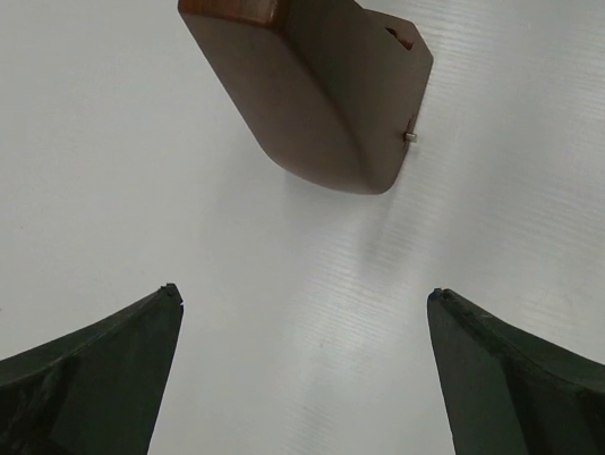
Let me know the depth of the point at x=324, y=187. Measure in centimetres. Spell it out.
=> thirty-four centimetres
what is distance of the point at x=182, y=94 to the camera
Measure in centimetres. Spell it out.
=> thirty-seven centimetres
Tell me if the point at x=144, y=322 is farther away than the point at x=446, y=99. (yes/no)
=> no
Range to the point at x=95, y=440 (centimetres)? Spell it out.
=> nine centimetres
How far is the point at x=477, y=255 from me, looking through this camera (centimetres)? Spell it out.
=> thirty centimetres
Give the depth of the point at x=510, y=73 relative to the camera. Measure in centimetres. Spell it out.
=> twenty-nine centimetres
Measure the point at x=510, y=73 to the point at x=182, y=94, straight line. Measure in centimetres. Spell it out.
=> twenty-five centimetres
